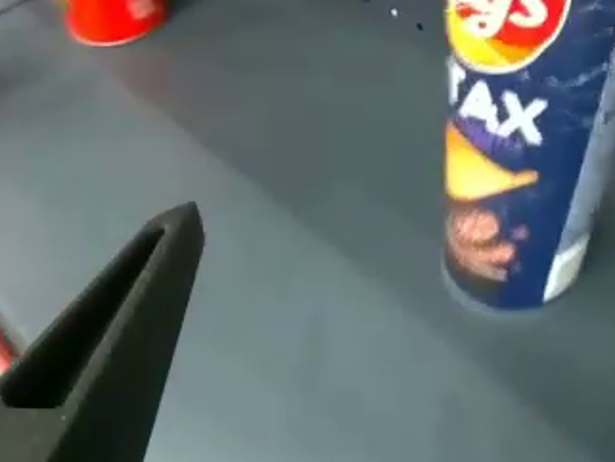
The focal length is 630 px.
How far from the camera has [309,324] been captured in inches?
11.67

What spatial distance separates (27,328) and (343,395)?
0.154m

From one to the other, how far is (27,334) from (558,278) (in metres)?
0.244

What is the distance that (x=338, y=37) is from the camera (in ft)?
1.393

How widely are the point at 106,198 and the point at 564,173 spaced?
0.252 meters

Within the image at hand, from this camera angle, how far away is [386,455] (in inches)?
9.98

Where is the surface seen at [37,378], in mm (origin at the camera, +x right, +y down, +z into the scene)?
(-35, 20, 88)

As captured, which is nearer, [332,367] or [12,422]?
[12,422]

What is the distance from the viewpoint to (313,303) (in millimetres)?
303

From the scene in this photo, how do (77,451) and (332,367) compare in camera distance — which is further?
(332,367)

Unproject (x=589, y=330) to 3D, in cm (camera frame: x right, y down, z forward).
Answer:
(13.0, 4.6, 27.3)

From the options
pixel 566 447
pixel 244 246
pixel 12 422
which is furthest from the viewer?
pixel 244 246

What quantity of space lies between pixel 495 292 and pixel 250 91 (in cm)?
21.0

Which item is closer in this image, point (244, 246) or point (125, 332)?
point (125, 332)

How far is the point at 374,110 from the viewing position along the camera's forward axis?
0.378 m

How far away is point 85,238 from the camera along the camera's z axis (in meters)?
0.346

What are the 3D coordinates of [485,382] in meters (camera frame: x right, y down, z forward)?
(0.079, 0.067, 0.266)

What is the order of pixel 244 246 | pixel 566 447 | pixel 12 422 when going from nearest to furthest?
pixel 12 422 → pixel 566 447 → pixel 244 246

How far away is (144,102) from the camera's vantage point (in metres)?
0.407

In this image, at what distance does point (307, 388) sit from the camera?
0.908 ft

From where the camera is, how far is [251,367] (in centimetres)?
28.7

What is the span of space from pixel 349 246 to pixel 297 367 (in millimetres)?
69

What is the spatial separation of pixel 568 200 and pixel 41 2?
42.2 cm
